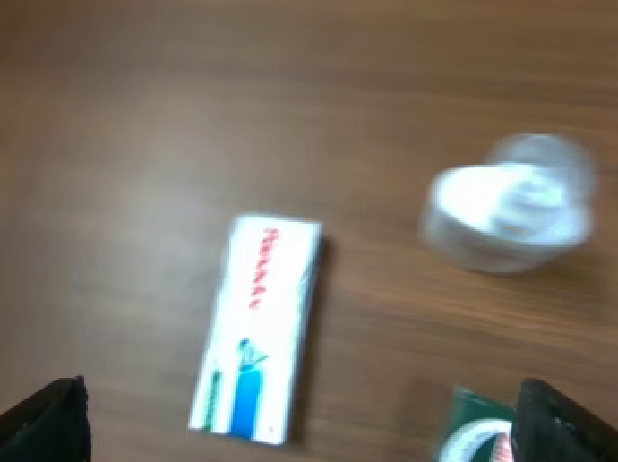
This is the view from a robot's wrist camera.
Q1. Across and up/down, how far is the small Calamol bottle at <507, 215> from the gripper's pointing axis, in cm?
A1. 8.3 centimetres to the right and 3.7 centimetres down.

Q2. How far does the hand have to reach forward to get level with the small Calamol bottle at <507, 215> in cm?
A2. 13.9 centimetres.

